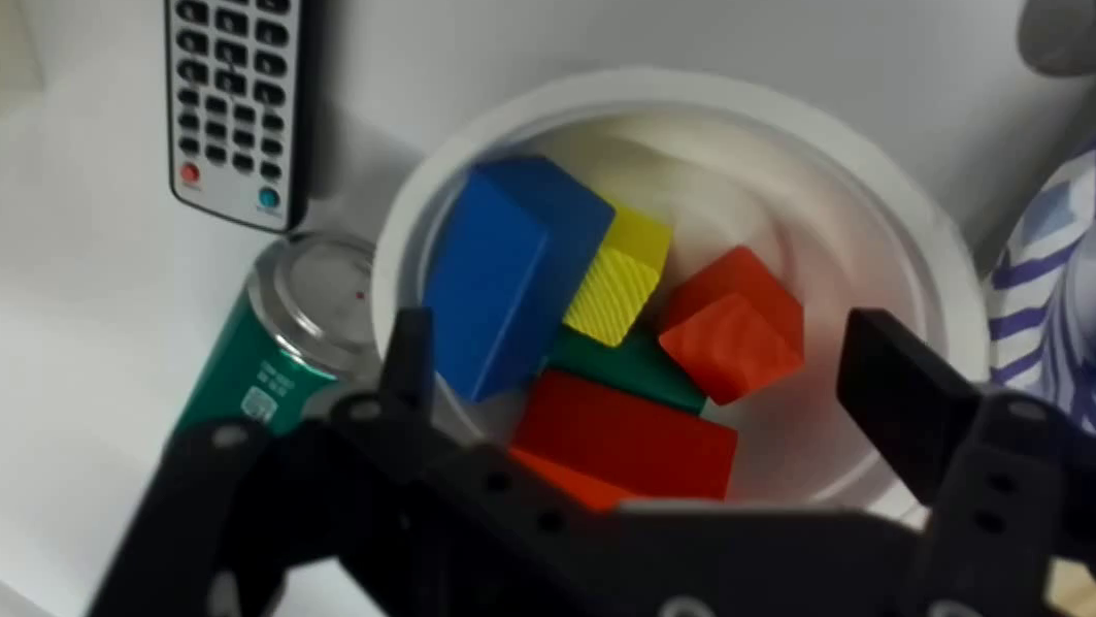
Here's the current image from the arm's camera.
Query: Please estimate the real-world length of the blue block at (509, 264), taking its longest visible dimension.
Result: approx. 6.1 centimetres
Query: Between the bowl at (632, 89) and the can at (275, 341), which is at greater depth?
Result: the can
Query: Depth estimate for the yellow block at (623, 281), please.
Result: approx. 20.6 centimetres
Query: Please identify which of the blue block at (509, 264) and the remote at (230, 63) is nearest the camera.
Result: the blue block
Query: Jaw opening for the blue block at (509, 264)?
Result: approx. 3.8 centimetres
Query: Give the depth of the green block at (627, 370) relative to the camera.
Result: approx. 21.7 centimetres
